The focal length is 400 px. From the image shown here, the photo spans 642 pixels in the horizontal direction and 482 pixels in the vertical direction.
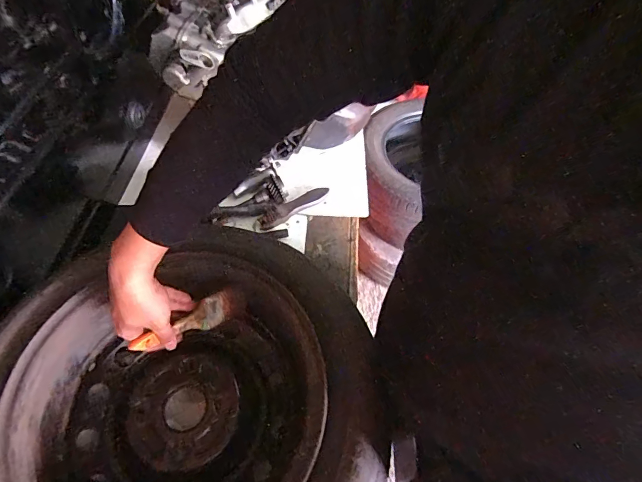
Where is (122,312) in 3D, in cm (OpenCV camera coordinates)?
(-22.1, 8.0, 43.7)

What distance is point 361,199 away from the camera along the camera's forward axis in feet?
2.951

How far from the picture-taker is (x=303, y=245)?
0.838 metres

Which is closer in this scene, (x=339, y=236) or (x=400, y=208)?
(x=339, y=236)

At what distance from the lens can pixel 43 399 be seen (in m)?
0.503

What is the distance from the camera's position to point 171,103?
982mm

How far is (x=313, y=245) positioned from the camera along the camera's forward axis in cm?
83.8

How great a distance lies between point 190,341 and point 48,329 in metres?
0.194

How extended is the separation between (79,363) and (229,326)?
8.49 inches

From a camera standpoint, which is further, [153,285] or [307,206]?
[307,206]

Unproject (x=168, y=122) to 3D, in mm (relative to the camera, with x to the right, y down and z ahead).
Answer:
(-392, -305, 1005)

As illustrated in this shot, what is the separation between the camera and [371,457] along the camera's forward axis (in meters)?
0.467

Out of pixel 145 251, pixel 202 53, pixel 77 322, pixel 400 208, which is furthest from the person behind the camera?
pixel 400 208

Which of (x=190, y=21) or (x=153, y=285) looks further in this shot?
(x=190, y=21)

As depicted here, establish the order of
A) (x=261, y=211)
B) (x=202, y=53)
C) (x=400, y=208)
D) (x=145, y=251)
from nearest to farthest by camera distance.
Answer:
(x=145, y=251)
(x=202, y=53)
(x=261, y=211)
(x=400, y=208)

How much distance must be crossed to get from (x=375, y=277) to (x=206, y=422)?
101.1 cm

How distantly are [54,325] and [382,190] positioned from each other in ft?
2.974

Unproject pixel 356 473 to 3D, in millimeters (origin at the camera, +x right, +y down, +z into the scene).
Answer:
(39, 257, 459)

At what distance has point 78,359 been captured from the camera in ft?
1.813

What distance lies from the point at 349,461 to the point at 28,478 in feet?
1.172

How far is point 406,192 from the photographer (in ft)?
3.781

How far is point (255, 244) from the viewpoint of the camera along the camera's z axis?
65.5cm

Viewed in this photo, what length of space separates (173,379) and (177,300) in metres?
0.136
